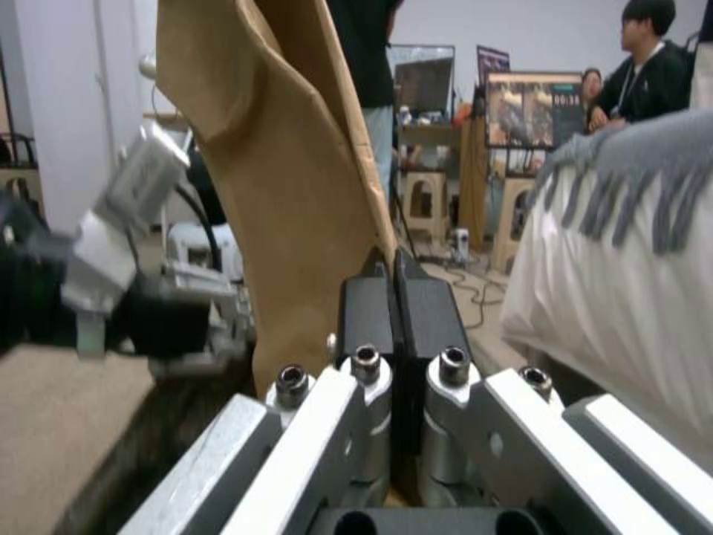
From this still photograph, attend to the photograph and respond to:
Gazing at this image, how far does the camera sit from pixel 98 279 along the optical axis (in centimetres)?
19.1

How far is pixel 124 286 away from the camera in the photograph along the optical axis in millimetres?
194

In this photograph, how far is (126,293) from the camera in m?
0.195

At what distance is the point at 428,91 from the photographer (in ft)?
8.403

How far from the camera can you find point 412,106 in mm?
2592

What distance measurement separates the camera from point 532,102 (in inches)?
71.51

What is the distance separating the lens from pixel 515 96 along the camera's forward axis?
5.982 ft

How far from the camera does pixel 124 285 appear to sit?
0.636ft
